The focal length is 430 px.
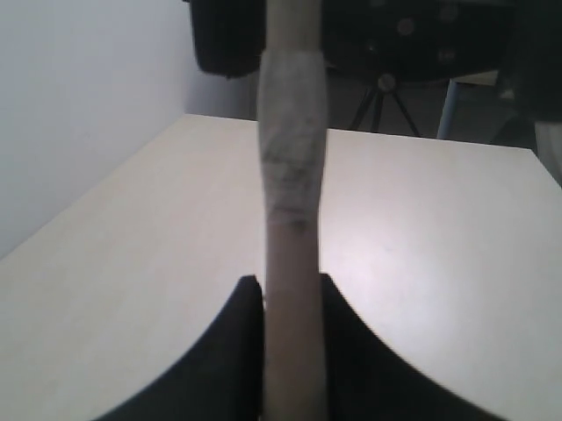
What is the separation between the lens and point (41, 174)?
0.553 m

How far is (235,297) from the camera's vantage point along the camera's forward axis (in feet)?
0.331

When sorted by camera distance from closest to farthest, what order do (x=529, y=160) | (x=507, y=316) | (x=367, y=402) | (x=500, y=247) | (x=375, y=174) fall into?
(x=367, y=402) < (x=507, y=316) < (x=500, y=247) < (x=375, y=174) < (x=529, y=160)

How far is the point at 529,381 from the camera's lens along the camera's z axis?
38.3 cm

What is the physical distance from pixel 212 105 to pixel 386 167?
1.841 feet

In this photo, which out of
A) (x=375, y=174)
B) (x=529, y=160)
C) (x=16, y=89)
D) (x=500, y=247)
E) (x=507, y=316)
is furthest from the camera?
(x=529, y=160)

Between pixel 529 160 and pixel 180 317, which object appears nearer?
pixel 180 317

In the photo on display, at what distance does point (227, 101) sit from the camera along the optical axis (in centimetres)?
128.0

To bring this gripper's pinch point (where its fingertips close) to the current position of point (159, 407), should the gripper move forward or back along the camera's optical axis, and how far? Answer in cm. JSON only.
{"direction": "back", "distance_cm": 5.8}

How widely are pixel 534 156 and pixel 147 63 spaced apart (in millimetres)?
758

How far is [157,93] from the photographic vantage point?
837 millimetres

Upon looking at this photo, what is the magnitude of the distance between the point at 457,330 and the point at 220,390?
427 millimetres

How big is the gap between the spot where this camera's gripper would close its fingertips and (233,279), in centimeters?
38.0

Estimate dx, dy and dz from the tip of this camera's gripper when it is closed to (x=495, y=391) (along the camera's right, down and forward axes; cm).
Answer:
(18.3, 14.0, 25.3)

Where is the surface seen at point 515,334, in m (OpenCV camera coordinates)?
(0.233, 0.142, 0.433)

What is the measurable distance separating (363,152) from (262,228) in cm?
34.1

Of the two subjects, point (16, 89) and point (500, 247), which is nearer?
point (16, 89)

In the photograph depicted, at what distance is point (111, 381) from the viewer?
1.206ft

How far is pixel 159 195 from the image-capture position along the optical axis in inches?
25.77

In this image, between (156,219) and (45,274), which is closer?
(45,274)

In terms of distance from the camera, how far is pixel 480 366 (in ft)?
1.299

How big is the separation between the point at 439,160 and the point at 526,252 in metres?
0.290

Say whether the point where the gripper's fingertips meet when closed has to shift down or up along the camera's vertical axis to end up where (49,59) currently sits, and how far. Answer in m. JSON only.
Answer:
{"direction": "up", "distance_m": 0.195}

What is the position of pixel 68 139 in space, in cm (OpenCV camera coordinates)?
(-28.8, -7.0, 59.7)

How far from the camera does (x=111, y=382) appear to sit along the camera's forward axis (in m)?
0.367

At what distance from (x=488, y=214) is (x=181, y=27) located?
2.255 ft

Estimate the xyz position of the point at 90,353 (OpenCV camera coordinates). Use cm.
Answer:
(-17.0, 14.7, 39.3)
